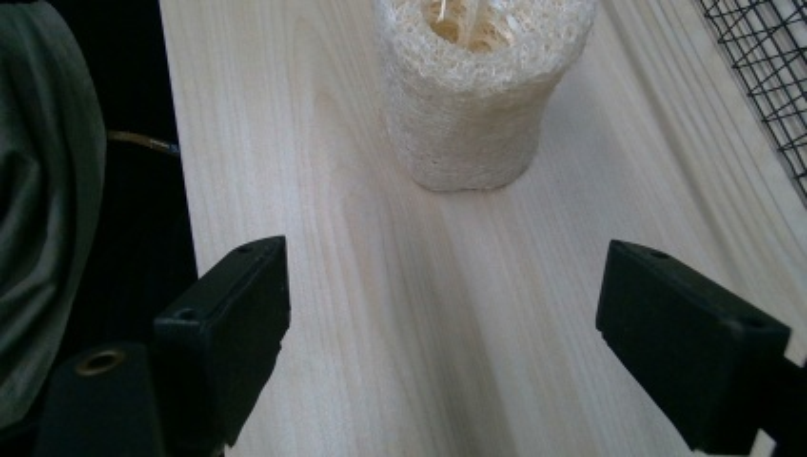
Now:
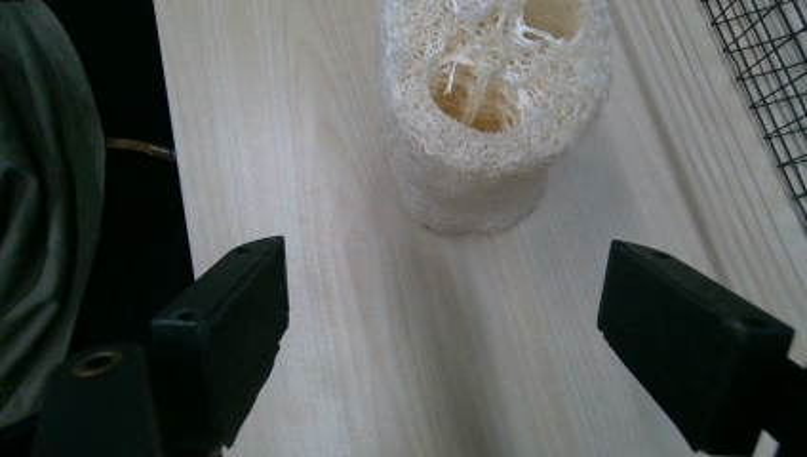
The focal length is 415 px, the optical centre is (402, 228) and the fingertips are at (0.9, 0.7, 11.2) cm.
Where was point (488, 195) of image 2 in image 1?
[481, 130]
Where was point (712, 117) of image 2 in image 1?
[697, 78]
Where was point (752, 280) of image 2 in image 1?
[745, 232]
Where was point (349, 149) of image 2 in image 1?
[346, 116]
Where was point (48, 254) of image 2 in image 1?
[47, 237]
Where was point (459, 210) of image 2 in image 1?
[454, 157]
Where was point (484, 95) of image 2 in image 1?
[474, 26]
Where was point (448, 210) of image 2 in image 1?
[443, 158]
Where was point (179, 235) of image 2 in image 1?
[180, 220]
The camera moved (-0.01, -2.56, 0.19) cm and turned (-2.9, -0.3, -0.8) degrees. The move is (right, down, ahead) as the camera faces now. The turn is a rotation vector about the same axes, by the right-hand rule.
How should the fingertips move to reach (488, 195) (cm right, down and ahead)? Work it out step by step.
In image 1: (481, 130)
Lens distortion: small
Corrected for the turn = (481, 130) rotated by (2.9, 0.3, 0.8) degrees = (486, 109)
Shift in y = 109 − 195 = -86 px
Pixels from centre = 109 − 228 = -119 px
Depth = (focal length × move down − pixels from centre × move ahead) / shift = (415 × (-2.56) − (-119) × 0.19) / (-86) = (-1062.4 − (-22.61)) / (-86) = -1039.79 / (-86) = 12.1 cm
Right of the camera = (x − centre x) × depth / focal length = (488 − 402) × 12.1 / 415 = 2.5 cm
Down from the camera = (y − centre y) × depth / focal length = (195 − 228) × 12.1 / 415 = -1.0 cm
From the fingertips = (right, down, depth) − fingertips = (2.5, -1.0, 12.1) − (0.9, 0.7, 11.2) = (1.6, -1.7, 0.9) cm
Between the fingers? maybe
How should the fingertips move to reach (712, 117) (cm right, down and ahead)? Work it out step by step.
In image 1: (697, 78)
Lens distortion: small
Corrected for the turn = (697, 78) rotated by (2.9, 0.3, 0.8) degrees = (708, 57)
Shift in y = 57 − 117 = -60 px
Pixels from centre = 57 − 228 = -171 px
Depth = (focal length × move down − pixels from centre × move ahead) / shift = (415 × (-2.56) − (-171) × 0.19) / (-60) = (-1062.4 − (-32.49)) / (-60) = -1029.91 / (-60) = 17.2 cm
Right of the camera ≈ 13.0 cm
Down from the camera ≈ -4.7 cm
From the fingertips = (right, down, depth) − fingertips = (13.0, -4.7, 17.2) − (0.9, 0.7, 11.2) = (12.1, -5.4, 6.0) cm
Between the fingers? no
